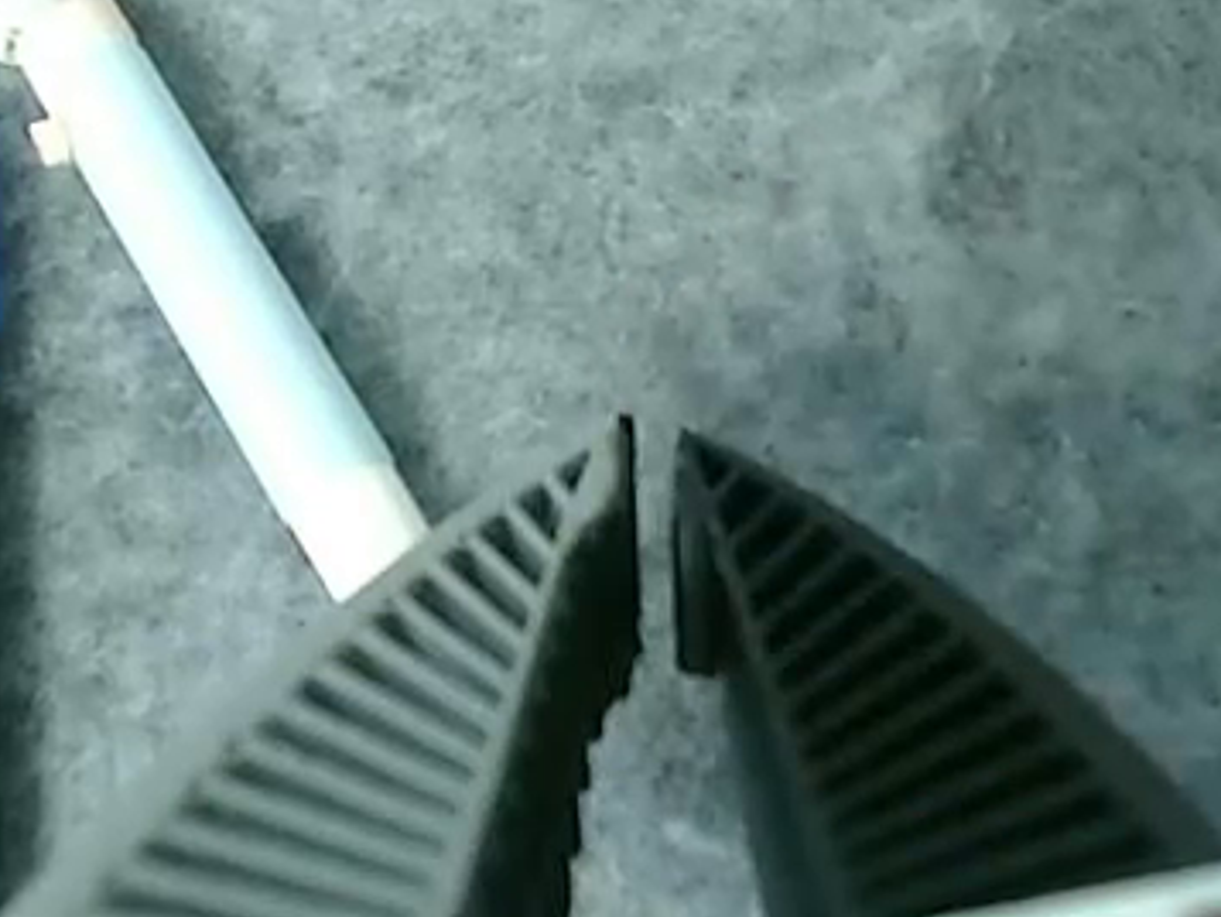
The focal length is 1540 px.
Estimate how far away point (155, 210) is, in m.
0.169
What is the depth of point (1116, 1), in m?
0.172
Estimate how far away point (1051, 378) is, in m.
0.161
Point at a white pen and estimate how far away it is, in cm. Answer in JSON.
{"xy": [90, 73], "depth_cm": 17.5}
